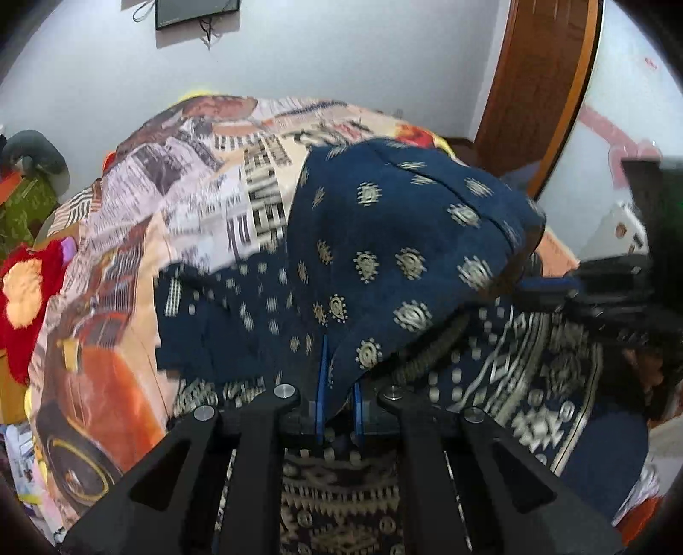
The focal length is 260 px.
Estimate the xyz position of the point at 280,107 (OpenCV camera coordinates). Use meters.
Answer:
(-0.157, -0.426, 0.557)

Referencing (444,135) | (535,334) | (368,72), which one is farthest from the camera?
(444,135)

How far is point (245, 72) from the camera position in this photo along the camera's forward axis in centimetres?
97.1

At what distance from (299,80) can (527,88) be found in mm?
1605

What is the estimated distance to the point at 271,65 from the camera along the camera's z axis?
996mm

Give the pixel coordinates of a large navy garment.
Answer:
(406, 239)

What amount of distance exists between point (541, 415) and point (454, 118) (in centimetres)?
229.3

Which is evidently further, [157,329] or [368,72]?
[368,72]

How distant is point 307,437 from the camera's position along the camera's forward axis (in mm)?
66

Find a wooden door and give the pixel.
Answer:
[538, 84]

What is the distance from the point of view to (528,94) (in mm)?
1182

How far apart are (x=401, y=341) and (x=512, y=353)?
162 millimetres

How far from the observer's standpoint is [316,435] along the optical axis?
0.217 feet

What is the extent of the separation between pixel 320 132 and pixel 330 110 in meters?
0.187

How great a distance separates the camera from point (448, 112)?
168.7 cm

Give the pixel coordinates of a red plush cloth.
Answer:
(26, 299)

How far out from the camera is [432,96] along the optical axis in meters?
1.527

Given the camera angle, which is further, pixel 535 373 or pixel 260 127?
pixel 260 127

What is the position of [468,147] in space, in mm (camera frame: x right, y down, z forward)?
(1143, -1158, 1969)

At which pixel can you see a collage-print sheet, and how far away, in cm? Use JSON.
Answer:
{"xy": [192, 205], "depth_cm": 31.0}

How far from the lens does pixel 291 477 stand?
15.0 cm
